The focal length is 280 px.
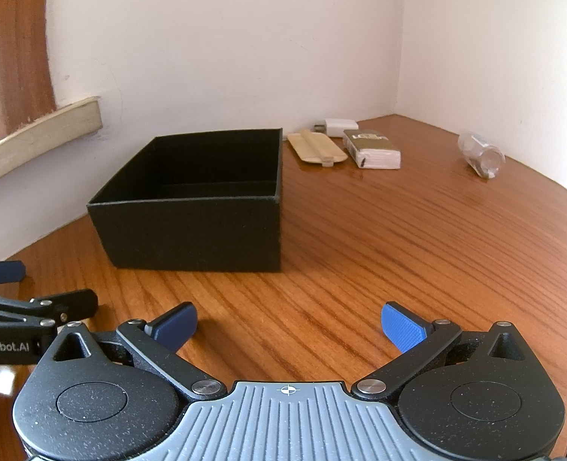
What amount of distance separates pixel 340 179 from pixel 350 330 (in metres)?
0.16

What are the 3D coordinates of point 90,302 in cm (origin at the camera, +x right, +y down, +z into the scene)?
(-11.0, 3.9, 12.9)

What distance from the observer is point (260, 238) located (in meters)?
0.14

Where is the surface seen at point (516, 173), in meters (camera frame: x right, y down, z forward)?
(0.316, -0.082, 0.282)

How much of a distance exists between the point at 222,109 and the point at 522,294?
0.985 ft

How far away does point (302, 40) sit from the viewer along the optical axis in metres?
0.28

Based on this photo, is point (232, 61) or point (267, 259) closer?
point (267, 259)

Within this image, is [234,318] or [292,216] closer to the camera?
[234,318]

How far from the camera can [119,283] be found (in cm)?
15.5

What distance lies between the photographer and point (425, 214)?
20.4 cm

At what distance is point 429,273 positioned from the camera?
155 mm

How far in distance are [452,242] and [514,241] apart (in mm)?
64

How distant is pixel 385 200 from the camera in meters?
0.23

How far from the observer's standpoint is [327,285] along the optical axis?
0.15 metres

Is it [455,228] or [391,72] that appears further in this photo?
[391,72]

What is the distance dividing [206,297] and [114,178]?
10.1cm

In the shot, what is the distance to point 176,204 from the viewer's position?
0.439 feet

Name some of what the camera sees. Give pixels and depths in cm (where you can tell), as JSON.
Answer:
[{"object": "open-topped matte black cardboard box", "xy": [193, 209], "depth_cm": 13.6}, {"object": "strap", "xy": [316, 150], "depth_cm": 29.0}, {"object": "glossy orange-brown wooden tabletop", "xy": [396, 250], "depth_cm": 17.5}, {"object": "white-and-olive paper packet", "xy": [374, 149], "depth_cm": 25.4}, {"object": "small white charger block", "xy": [340, 126]}]
